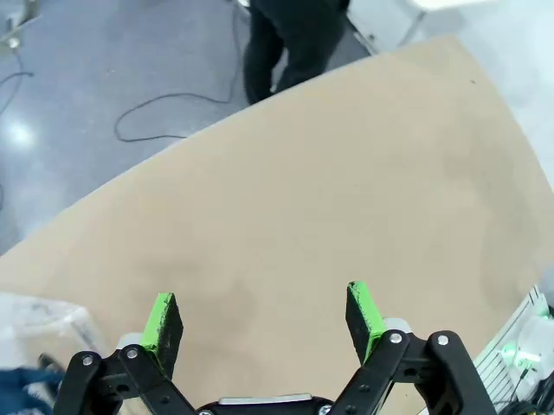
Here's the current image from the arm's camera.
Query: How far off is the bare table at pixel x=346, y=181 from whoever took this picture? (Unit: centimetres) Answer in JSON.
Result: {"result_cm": 48.0}
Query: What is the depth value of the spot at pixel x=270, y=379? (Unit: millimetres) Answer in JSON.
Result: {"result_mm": 409}
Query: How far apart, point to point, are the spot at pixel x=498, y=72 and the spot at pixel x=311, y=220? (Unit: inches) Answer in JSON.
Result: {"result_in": 49.7}
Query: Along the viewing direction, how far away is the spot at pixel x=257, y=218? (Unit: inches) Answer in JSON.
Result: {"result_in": 17.7}
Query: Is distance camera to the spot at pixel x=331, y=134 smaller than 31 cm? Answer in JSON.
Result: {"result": false}
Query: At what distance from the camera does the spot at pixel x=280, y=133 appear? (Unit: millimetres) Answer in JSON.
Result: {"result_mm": 481}
